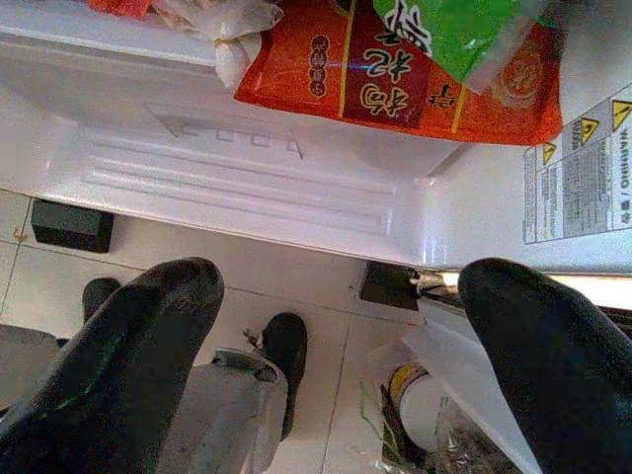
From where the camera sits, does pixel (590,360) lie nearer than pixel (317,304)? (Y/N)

Y

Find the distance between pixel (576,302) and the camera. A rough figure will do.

0.07 meters

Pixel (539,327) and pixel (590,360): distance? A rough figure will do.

0.01 meters

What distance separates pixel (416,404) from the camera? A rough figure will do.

0.45 meters

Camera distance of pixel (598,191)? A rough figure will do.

0.18 meters

